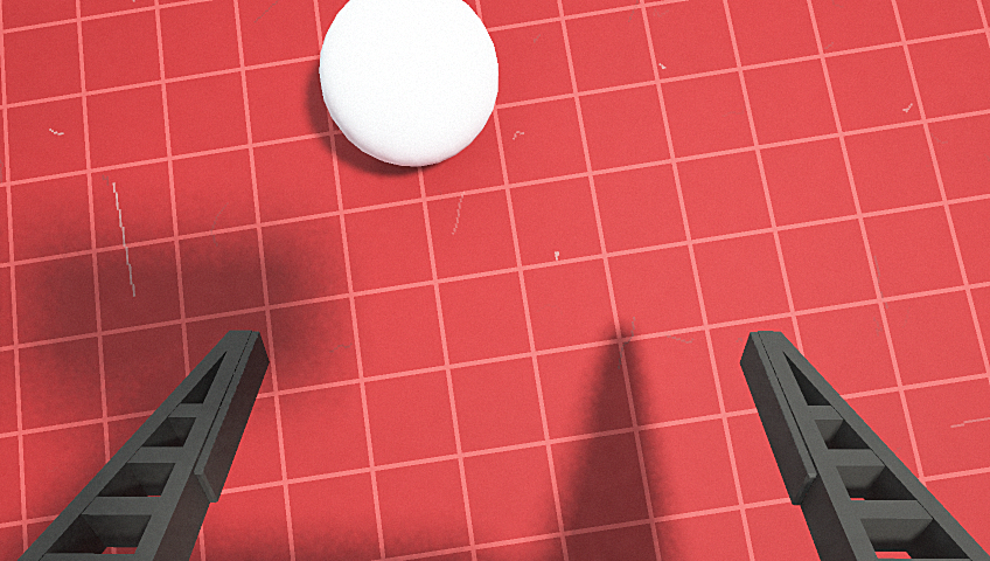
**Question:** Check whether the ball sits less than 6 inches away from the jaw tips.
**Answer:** yes

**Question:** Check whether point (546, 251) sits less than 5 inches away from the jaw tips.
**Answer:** yes

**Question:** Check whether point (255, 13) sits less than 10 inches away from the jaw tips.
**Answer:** yes

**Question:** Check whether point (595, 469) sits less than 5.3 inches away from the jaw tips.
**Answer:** yes

